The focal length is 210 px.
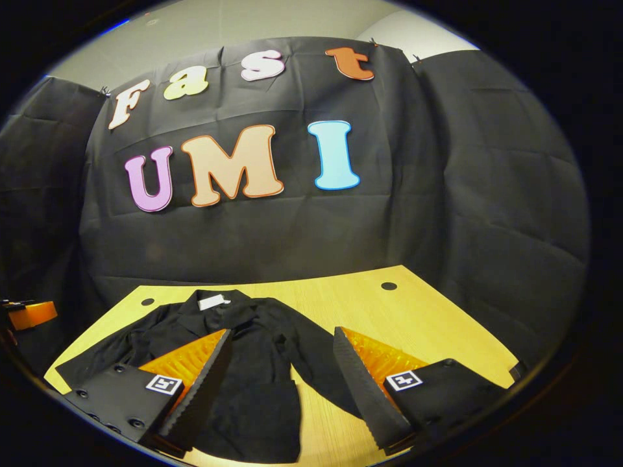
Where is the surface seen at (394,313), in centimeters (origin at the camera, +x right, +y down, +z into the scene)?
(22.4, 22.5, 49.2)

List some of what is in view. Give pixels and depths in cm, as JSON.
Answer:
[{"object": "table", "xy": [424, 318], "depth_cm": 45.1}]

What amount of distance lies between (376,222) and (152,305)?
852 millimetres

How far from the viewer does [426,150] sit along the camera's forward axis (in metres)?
0.746

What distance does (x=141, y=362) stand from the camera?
246 millimetres

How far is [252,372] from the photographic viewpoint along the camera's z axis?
29.7 cm

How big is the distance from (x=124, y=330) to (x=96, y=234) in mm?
661

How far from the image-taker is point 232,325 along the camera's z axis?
412 mm

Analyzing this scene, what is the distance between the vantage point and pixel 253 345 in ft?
1.223

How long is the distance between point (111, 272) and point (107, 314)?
0.447m

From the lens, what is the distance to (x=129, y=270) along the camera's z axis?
0.700 meters

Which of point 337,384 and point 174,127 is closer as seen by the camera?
point 337,384

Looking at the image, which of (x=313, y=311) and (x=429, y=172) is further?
(x=429, y=172)

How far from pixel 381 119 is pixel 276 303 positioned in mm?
837

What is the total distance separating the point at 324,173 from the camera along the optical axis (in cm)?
74.3

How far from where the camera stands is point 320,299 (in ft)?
1.922

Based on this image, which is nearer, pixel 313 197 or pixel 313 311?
pixel 313 311

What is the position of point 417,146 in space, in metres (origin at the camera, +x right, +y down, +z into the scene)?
(0.449, -0.408, 0.738)
